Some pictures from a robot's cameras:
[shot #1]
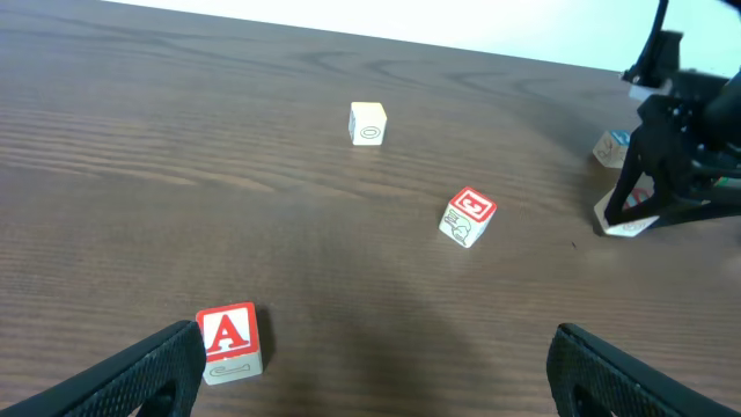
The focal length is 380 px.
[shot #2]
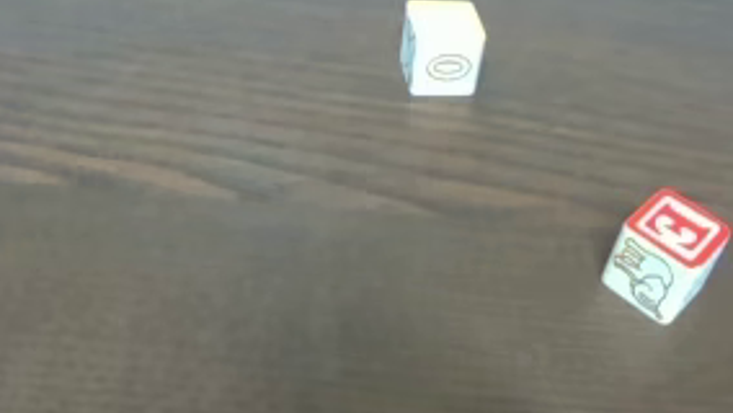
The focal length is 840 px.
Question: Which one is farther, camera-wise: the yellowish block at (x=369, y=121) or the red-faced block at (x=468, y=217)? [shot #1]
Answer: The more distant is the yellowish block.

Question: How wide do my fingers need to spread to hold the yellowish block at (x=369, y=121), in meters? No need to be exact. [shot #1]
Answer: 0.04 metres or so.

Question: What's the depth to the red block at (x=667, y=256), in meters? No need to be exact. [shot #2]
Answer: That's 0.28 metres.

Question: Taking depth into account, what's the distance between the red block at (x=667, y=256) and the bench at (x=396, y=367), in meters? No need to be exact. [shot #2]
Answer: I get 0.10 metres.

